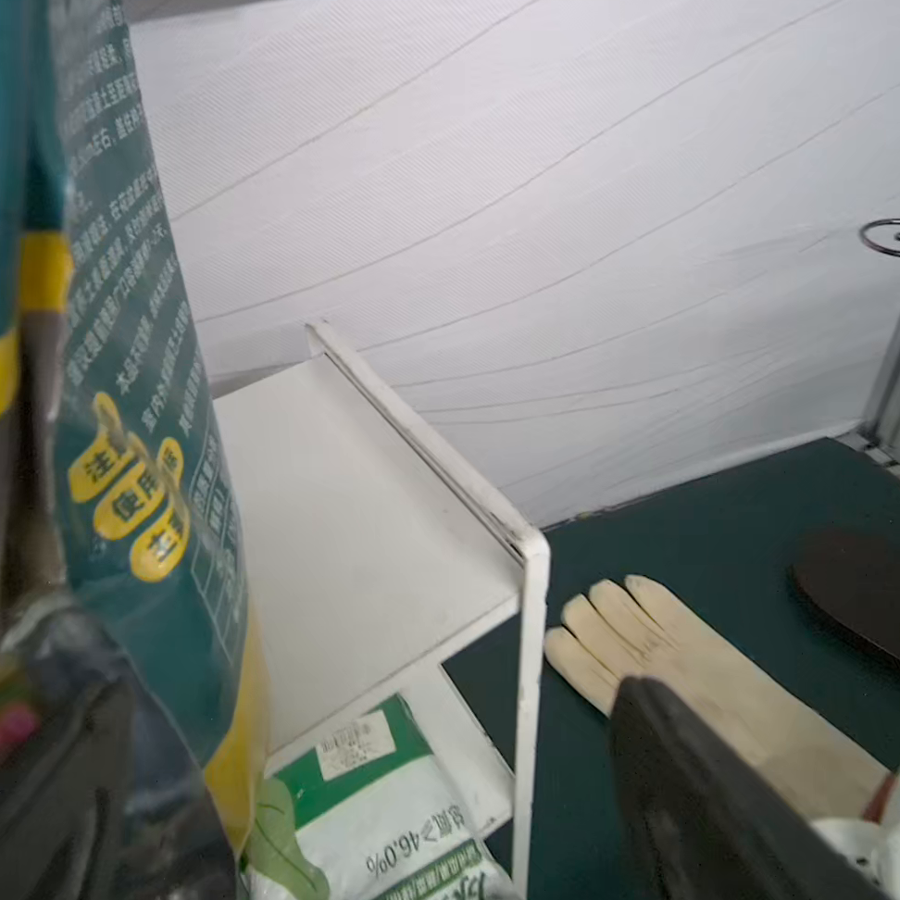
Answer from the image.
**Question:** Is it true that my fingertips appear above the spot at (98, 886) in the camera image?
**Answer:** Yes.

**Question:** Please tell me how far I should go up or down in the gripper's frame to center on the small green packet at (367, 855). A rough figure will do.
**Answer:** Move the gripper 0.23 m down.

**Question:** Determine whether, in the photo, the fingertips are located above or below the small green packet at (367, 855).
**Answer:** In the photo, the fingertips are above the small green packet at (367, 855).

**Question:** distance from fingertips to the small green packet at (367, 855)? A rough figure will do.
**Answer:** It's 0.25 m.

